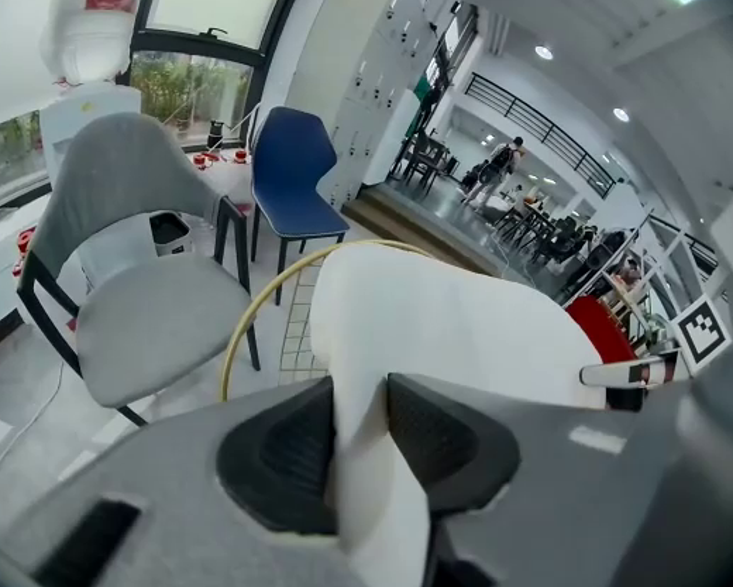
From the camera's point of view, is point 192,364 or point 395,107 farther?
point 395,107

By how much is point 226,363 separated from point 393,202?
2.338m

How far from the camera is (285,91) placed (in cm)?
96.3

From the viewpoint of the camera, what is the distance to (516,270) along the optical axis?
2.369 m

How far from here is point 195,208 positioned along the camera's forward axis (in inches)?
17.79

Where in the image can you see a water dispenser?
(96,30)

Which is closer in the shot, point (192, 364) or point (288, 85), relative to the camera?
point (192, 364)

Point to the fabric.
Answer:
(358, 469)

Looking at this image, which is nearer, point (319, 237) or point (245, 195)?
point (319, 237)

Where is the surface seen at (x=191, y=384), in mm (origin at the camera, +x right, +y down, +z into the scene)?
(-638, 351, 619)

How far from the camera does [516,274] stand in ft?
7.354

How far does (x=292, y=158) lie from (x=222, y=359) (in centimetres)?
94.5

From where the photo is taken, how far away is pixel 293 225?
2.681ft

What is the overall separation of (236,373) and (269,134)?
1.006 metres

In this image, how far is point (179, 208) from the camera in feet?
1.436

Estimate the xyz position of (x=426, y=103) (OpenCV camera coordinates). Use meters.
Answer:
(0.802, -2.397, 2.074)

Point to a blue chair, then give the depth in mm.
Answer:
(295, 171), 913 mm

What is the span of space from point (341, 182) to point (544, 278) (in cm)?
341.8

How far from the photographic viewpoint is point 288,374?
835mm

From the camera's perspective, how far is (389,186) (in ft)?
7.757
